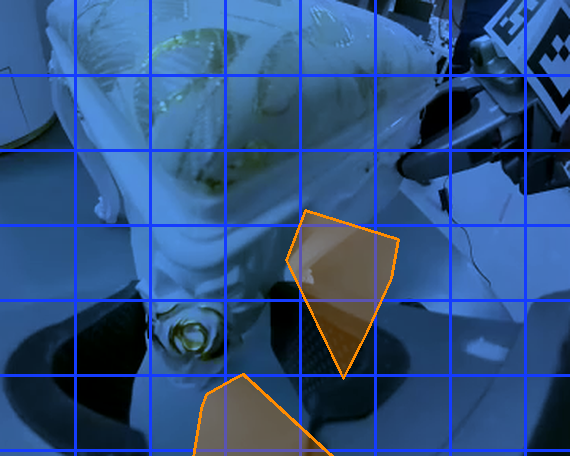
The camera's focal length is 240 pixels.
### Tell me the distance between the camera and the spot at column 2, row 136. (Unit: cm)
That's 34.2 cm.

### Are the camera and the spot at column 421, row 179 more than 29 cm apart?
no

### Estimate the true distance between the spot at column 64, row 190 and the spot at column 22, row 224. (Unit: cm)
Close to 12.9 cm.

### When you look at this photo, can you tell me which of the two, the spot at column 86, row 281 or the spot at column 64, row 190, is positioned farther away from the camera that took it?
The spot at column 64, row 190, I'd say.

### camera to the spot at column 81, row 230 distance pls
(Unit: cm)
Looks like 38.1 cm.

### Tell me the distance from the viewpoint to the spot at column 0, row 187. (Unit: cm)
Roughly 32.6 cm from the viewpoint.

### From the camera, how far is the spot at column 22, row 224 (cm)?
About 32.4 cm.

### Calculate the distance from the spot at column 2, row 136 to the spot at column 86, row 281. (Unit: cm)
About 57.3 cm.

